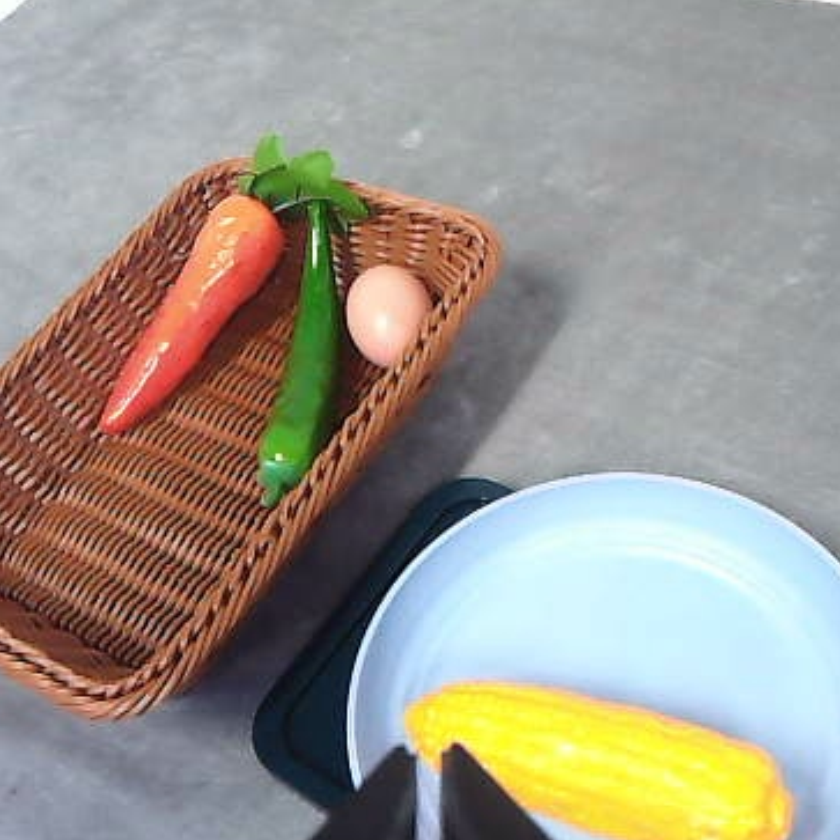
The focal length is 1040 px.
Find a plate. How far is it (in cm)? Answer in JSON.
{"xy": [669, 595], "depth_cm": 42.4}
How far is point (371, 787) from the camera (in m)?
0.107
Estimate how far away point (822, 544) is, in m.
0.434
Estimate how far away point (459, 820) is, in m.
0.099
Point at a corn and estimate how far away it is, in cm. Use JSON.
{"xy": [628, 771], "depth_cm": 34.5}
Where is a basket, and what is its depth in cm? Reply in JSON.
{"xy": [93, 561], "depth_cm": 49.1}
